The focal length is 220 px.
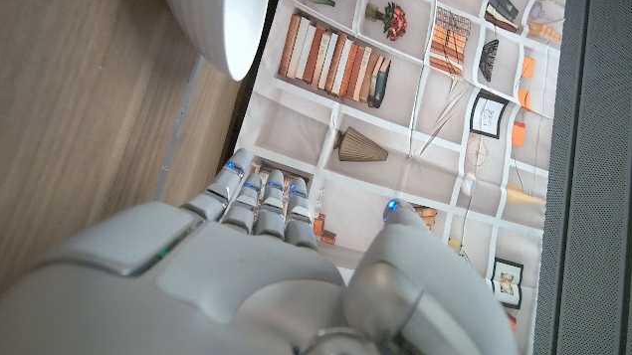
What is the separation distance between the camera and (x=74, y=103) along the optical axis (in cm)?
12.5

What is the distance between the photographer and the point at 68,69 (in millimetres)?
118

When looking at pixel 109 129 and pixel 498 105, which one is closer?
pixel 109 129

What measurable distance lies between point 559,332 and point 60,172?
1679 mm

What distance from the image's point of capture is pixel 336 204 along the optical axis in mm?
520

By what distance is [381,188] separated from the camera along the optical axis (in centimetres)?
54.2

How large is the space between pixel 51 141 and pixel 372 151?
50.3cm

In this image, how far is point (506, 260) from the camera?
0.593 m

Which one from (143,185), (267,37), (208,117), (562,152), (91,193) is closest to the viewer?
(91,193)

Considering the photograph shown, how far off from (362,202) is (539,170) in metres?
0.538

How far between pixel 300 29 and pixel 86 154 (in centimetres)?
48.4

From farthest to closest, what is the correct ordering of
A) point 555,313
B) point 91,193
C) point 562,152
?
point 562,152
point 555,313
point 91,193

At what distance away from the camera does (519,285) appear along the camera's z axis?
23.29 inches

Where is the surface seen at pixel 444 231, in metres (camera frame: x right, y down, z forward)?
(0.327, 0.128, 0.567)

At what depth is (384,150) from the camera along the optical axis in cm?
54.0

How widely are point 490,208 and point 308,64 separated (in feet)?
1.909

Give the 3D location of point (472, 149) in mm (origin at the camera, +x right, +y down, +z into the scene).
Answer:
(414, -68, 594)

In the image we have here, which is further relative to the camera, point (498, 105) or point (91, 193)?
point (498, 105)

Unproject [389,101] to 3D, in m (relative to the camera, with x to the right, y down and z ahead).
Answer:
(0.182, -0.172, 0.552)

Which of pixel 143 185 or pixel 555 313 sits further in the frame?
pixel 555 313

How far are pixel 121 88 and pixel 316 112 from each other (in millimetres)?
381

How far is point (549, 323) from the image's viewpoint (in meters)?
1.054

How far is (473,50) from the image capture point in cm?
62.2
